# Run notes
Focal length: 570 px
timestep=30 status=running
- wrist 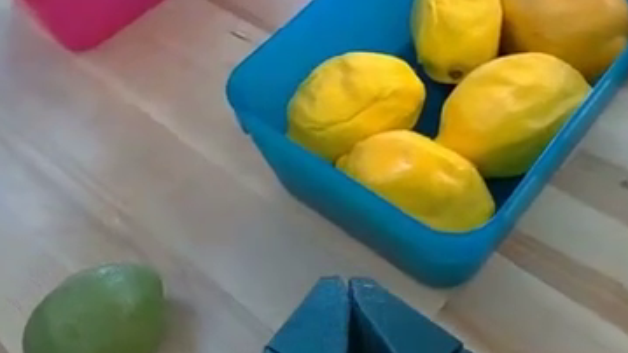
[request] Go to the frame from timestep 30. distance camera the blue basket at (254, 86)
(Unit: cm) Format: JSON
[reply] {"estimate_cm": 25.3}
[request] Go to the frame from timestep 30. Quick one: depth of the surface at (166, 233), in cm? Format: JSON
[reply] {"estimate_cm": 28.1}
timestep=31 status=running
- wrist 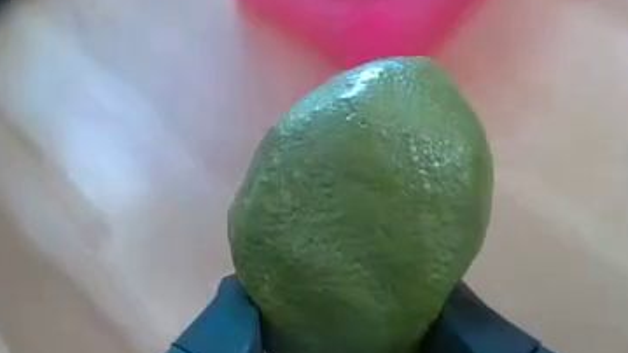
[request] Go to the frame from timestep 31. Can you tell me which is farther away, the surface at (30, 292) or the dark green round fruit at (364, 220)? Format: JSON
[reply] {"estimate": "surface at (30, 292)"}
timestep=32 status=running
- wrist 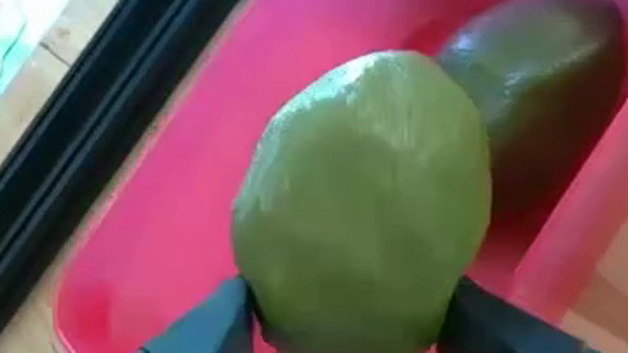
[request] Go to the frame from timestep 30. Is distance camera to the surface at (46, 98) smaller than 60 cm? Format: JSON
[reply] {"estimate": true}
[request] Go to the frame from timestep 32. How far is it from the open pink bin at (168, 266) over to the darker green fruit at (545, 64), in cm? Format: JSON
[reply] {"estimate_cm": 12.9}
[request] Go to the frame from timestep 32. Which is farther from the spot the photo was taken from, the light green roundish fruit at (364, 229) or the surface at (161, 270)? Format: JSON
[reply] {"estimate": "surface at (161, 270)"}
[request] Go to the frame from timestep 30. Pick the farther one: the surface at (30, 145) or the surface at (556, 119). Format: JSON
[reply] {"estimate": "surface at (30, 145)"}
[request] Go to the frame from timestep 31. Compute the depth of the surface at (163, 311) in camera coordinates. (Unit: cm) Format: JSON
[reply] {"estimate_cm": 23.1}
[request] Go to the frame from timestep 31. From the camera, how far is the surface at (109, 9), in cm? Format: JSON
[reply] {"estimate_cm": 31.3}
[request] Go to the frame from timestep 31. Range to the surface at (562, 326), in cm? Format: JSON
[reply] {"estimate_cm": 19.4}
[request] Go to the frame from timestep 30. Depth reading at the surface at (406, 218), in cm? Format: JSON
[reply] {"estimate_cm": 19.2}
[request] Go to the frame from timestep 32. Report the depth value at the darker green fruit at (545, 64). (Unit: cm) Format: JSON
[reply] {"estimate_cm": 14.6}
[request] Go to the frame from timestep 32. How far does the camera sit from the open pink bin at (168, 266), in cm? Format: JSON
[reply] {"estimate_cm": 18.7}
